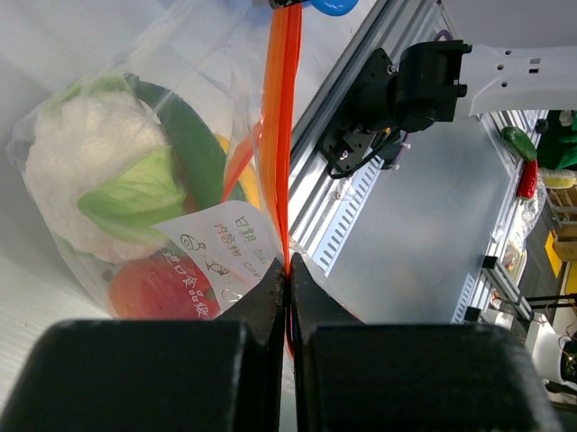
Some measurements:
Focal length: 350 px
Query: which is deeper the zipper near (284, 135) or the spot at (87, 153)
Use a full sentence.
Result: Between the spot at (87, 153) and the zipper near (284, 135), the one that lies farther from the camera is the spot at (87, 153).
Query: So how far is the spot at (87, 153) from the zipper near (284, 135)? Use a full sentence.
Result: The direct distance between the spot at (87, 153) and the zipper near (284, 135) works out to 0.153 m.
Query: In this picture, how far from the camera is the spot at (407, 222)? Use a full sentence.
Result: Seen from the camera, the spot at (407, 222) lies at a depth of 0.576 m.
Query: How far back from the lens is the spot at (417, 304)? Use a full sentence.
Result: The camera sees the spot at (417, 304) at a depth of 0.602 m.
